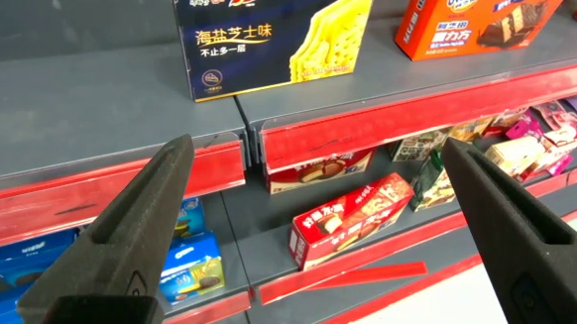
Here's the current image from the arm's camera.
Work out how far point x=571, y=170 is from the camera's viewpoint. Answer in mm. 734 mm
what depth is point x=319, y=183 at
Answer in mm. 728 mm
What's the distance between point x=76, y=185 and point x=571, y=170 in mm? 955 mm
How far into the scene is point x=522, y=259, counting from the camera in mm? 79 mm
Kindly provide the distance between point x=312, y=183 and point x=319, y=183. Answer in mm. 16 mm
